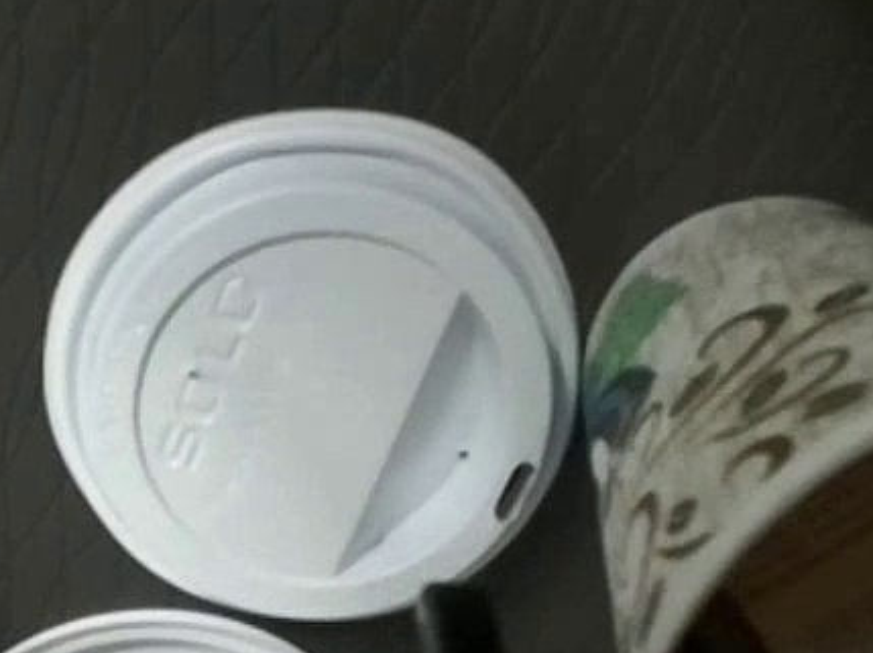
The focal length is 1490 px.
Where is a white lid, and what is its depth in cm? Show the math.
Position in the image: (316, 346)
Edges: (45, 366), (574, 366)
Size in the image = 574 - 45 = 529 px
Physical size ≈ 8.8 cm
Distance from the camera = focal length · physical size / size in the image = 1490 · 8.8 / 529 = 24.8 cm
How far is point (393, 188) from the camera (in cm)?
23.7
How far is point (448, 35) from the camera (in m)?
0.236
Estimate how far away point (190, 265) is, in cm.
23.6
